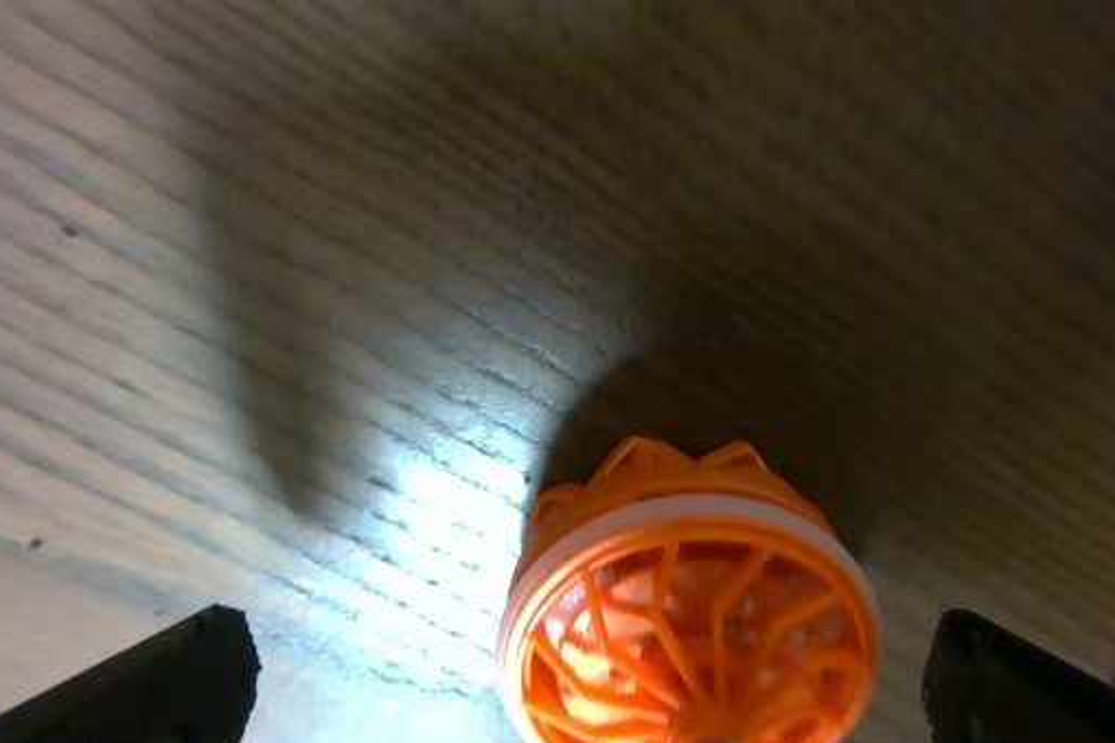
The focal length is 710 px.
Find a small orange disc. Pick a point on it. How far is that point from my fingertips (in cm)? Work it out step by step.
Where the fingertips would meet: at (574, 647), depth ≈ 9.5 cm
Small orange disc: at (688, 649), depth ≈ 9.1 cm
Forward = object depth - fingertip depth = 9.1 - 9.5 = -0.4 cm
Right of the fingertips ≈ 1.5 cm
Down from the fingertips ≈ -0.1 cm
Distance = √(forward² + right² + down²) = √((-0.4)² + 1.5² + (-0.1)²) = 1.6 cm
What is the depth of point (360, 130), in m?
0.089
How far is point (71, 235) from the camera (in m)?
0.095
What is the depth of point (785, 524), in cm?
8.7
